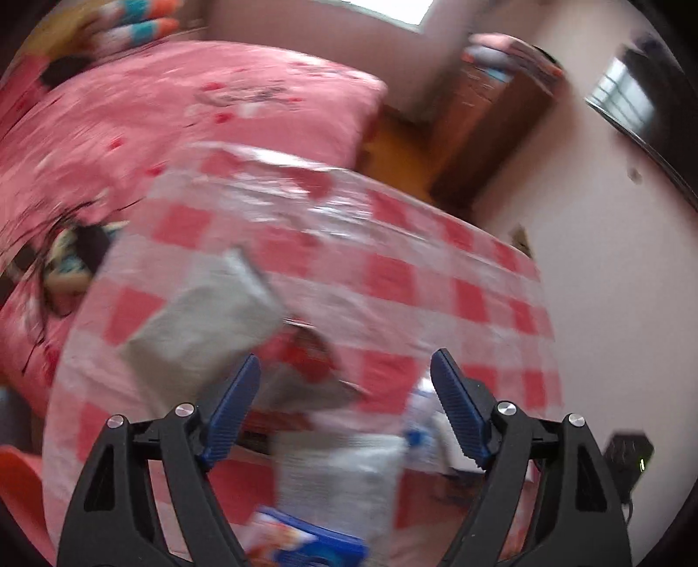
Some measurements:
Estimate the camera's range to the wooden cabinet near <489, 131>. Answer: 109.4 centimeters
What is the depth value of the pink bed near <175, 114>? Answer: 46.4 centimeters
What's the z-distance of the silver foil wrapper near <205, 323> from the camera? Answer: 16.9 centimeters
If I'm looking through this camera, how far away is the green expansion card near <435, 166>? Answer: I can't find the green expansion card in this picture.
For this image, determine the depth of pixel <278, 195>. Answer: 29.4 centimeters
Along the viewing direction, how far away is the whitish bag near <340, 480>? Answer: 14.8 centimeters
